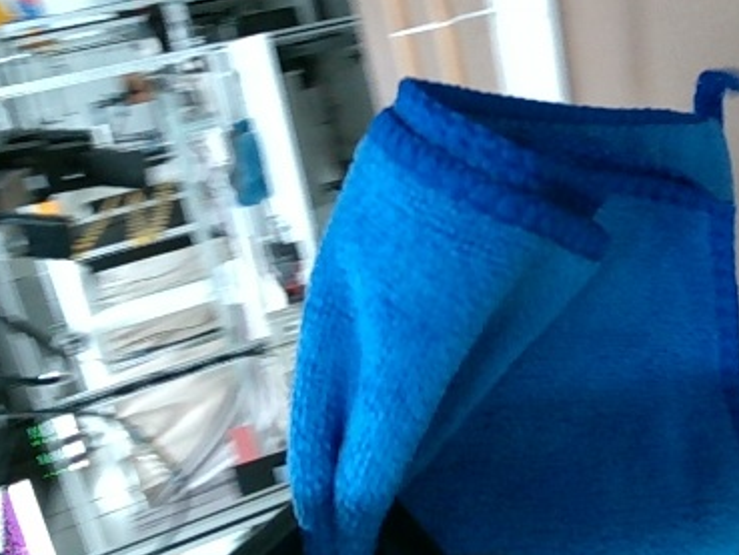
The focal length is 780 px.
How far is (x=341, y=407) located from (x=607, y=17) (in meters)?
0.547

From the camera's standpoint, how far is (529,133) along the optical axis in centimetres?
15.5

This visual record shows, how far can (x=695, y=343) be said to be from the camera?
0.171 metres

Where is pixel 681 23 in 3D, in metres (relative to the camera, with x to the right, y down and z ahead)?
(0.220, -0.179, 0.526)

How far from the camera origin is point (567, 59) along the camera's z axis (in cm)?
68.1

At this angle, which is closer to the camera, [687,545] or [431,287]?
[431,287]

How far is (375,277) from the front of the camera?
0.142m

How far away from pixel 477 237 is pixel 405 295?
0.055ft

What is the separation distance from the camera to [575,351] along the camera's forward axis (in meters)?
0.173

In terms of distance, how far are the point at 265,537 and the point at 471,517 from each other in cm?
5.4

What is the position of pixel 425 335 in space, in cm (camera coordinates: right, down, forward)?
(1.0, 1.0, 14.0)

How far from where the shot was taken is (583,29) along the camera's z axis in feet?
2.102

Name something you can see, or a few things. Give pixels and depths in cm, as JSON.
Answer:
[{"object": "towel", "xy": [533, 397], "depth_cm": 17.4}]

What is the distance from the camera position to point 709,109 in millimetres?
195

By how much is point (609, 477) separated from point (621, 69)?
1.658ft

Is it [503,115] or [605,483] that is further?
[605,483]

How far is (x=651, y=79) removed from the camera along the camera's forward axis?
0.577 metres

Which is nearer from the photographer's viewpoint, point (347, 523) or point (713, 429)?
point (347, 523)
